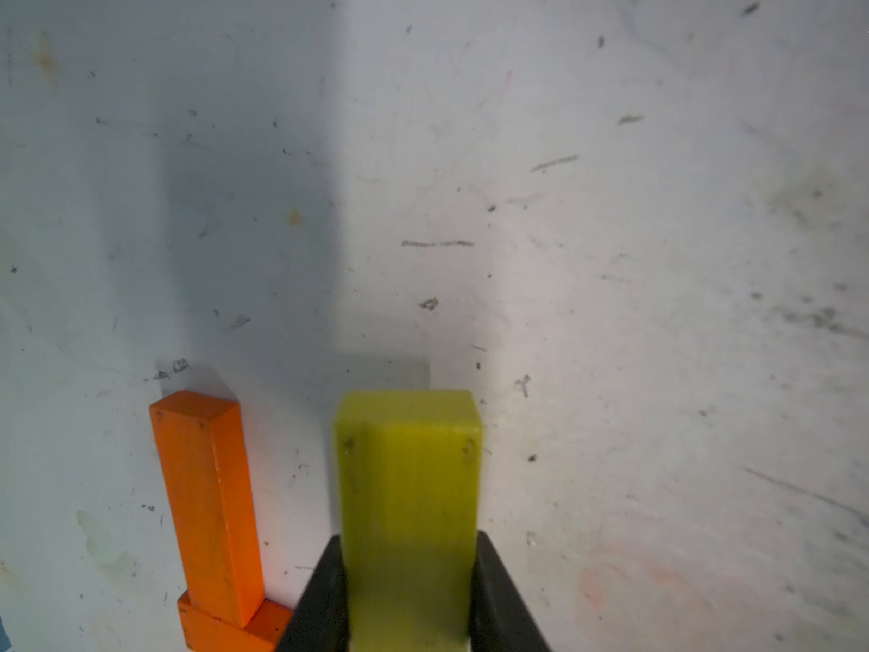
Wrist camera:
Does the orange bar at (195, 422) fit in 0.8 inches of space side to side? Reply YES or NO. NO
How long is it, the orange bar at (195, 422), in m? 0.093 meters
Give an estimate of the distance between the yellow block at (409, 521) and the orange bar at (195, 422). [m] 0.086 meters
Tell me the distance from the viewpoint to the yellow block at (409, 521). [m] 0.076 meters
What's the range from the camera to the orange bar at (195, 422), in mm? 124 millimeters
